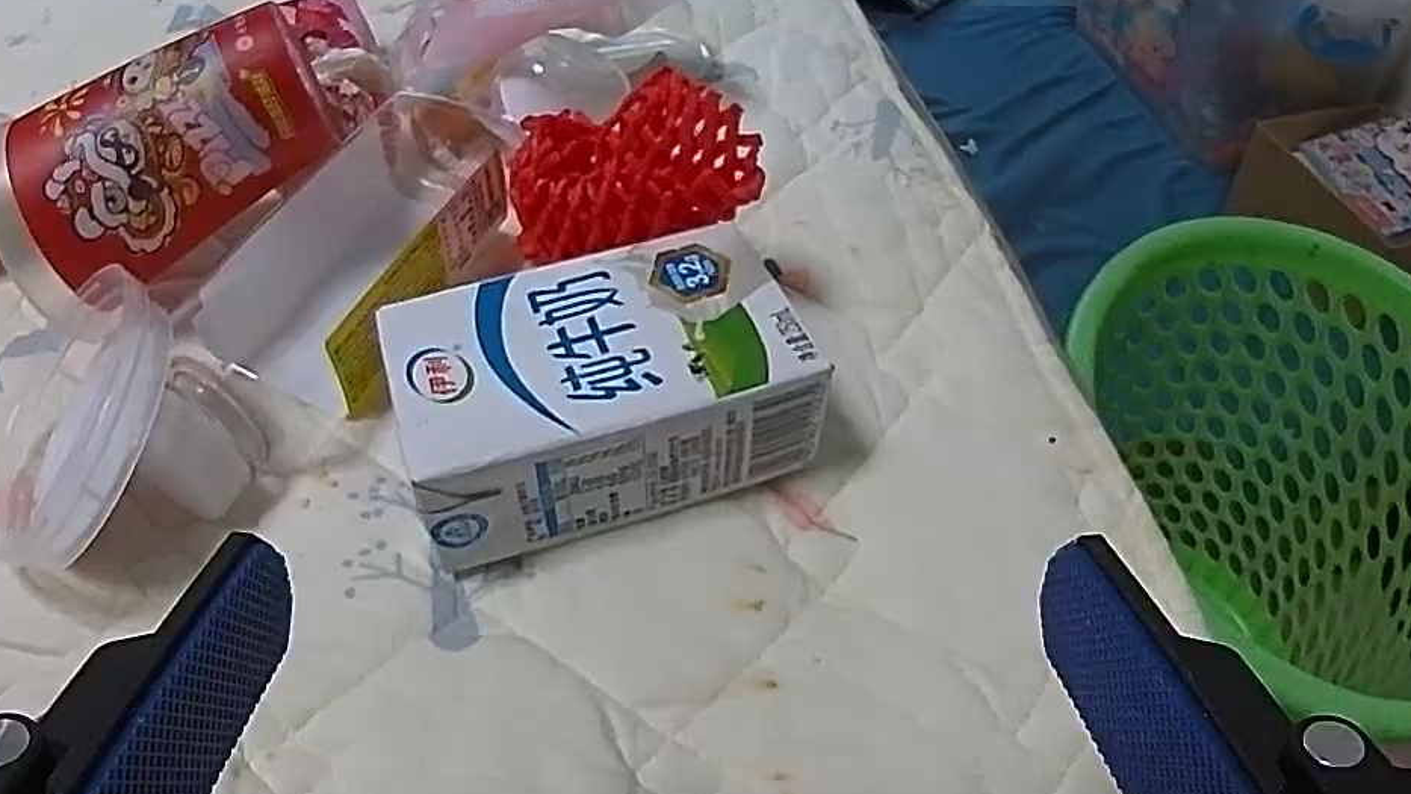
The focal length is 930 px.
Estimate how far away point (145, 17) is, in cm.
50.6
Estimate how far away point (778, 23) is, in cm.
46.5
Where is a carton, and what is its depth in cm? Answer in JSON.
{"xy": [604, 403], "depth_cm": 21.9}
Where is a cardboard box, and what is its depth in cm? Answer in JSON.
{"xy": [1392, 183], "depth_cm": 74.5}
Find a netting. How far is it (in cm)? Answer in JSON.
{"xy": [634, 168], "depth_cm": 27.4}
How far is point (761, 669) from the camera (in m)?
0.211
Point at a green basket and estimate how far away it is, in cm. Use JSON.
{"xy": [1331, 486], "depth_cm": 41.8}
